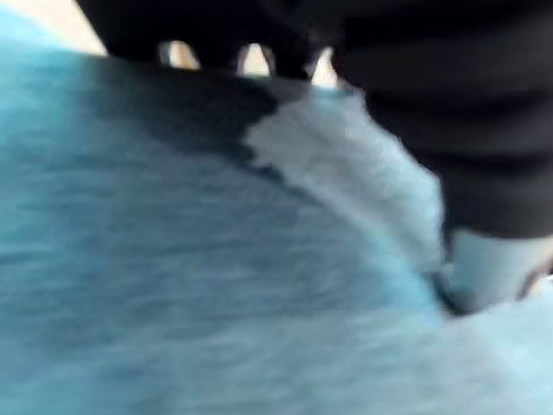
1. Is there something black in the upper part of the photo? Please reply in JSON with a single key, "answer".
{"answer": "yes"}
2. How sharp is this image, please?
Quite blurry
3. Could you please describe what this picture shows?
A black, ridged gripper is seen close up against a blue fabric-like surface, with a paler patch beside it.
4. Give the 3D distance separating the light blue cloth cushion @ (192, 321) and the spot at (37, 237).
3.8 centimeters
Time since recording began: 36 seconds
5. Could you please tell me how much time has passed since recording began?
36 seconds
